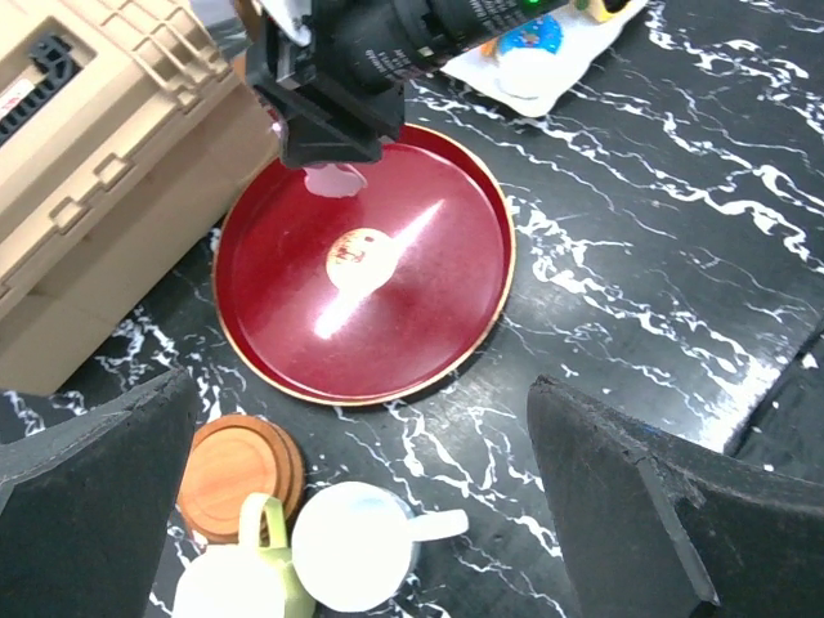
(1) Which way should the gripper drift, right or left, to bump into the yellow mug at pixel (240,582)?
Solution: Left
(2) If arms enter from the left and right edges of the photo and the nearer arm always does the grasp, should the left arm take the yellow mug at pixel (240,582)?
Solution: Yes
